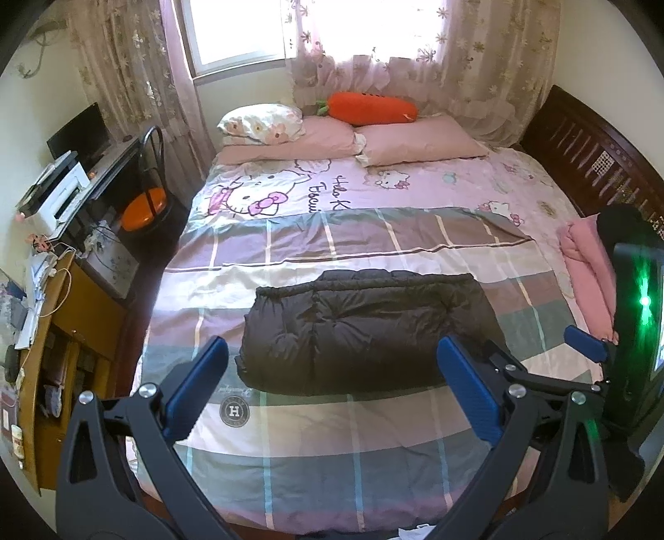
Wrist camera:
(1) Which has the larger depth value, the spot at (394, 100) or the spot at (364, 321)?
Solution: the spot at (394, 100)
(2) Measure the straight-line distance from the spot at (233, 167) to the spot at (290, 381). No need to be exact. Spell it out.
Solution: one hundred three centimetres
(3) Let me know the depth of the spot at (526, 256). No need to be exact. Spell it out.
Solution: seventy-five centimetres
